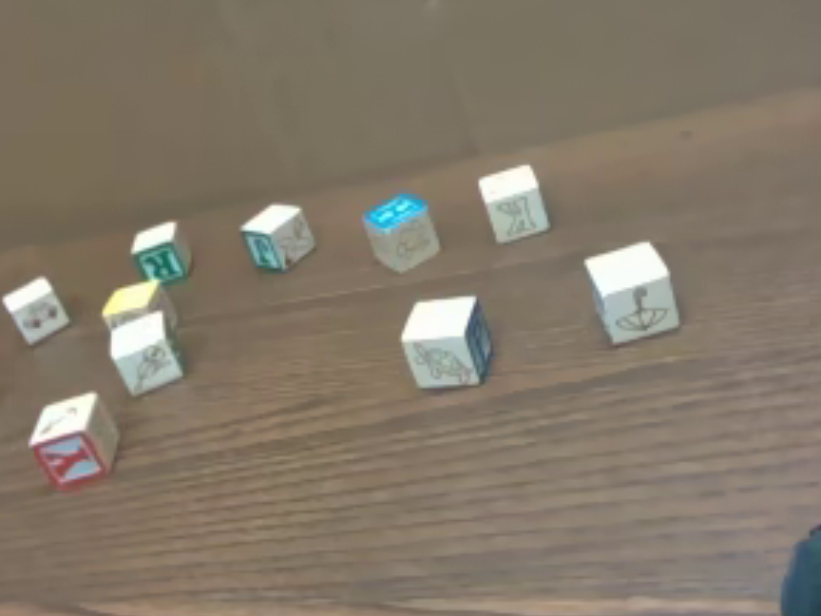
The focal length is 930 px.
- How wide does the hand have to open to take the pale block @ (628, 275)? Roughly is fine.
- 3 cm
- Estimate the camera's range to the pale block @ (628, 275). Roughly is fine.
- 40 cm
